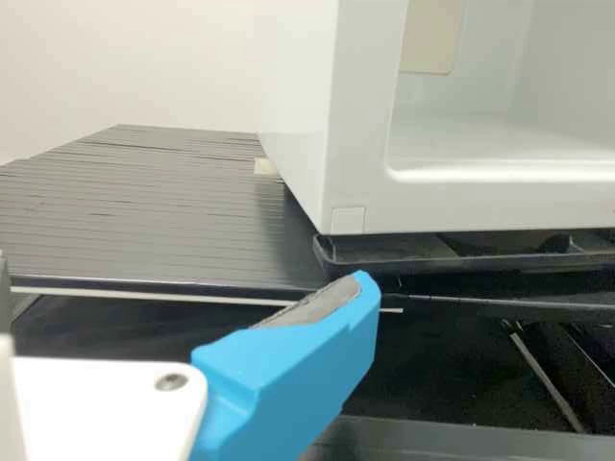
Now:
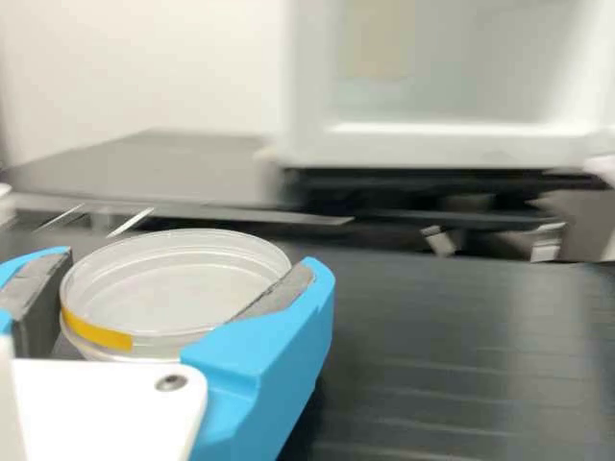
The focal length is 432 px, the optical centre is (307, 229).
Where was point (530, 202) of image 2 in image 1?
out of view
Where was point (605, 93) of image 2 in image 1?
out of view
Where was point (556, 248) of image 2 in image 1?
out of view
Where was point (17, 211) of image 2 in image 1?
out of view
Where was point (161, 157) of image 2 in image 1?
[128, 181]
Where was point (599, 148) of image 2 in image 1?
out of view
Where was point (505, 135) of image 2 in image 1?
out of view
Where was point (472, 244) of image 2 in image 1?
[577, 335]
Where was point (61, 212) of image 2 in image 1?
out of view
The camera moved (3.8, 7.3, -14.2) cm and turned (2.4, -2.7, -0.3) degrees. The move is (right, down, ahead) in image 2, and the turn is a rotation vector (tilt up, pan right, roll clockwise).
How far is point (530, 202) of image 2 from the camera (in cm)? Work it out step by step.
In image 1: out of view, so can't triangulate
Depth: about 43.1 cm
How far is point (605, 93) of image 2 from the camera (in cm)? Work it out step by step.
In image 1: out of view, so can't triangulate
Depth: about 40.3 cm
